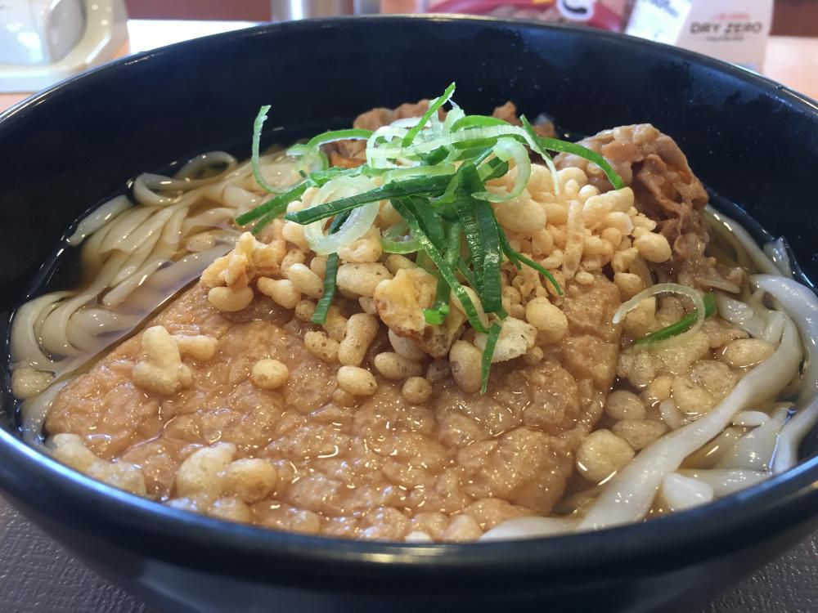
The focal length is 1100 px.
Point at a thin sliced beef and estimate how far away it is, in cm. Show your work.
Pixel: (660, 197)
Edges: (609, 130), (732, 290)
Span in pixels = sqrt((732 - 609)^2 + (290 - 130)^2) = 202 px
Physical span ≈ 4.2 cm
Distance from the camera = focal length * physical span / span in pixels = 1100 * 4.2 / 202 = 22.9 cm
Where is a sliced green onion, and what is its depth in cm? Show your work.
Pixel: (370, 196)
Edges: (287, 219), (451, 178)
Span in pixels = sqrt((451 - 287)^2 + (219 - 178)^2) = 169 px
Physical span ≈ 3.1 cm
Distance from the camera = focal length * physical span / span in pixels = 1100 * 3.1 / 169 = 20.2 cm
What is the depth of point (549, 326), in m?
0.197
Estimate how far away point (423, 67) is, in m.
0.278
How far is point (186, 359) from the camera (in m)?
0.203
